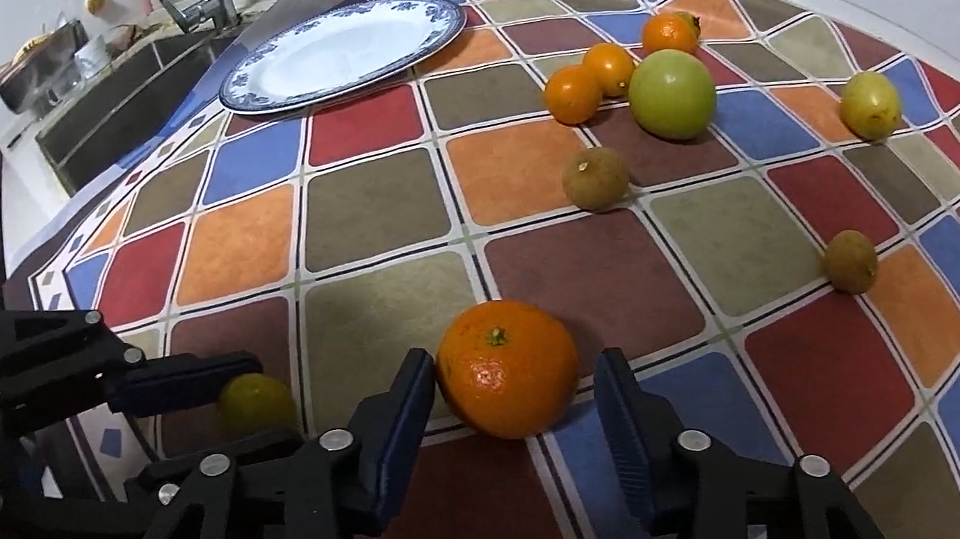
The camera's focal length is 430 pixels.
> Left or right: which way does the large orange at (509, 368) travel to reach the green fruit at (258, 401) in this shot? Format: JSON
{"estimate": "left"}
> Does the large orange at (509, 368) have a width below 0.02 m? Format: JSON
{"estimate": false}
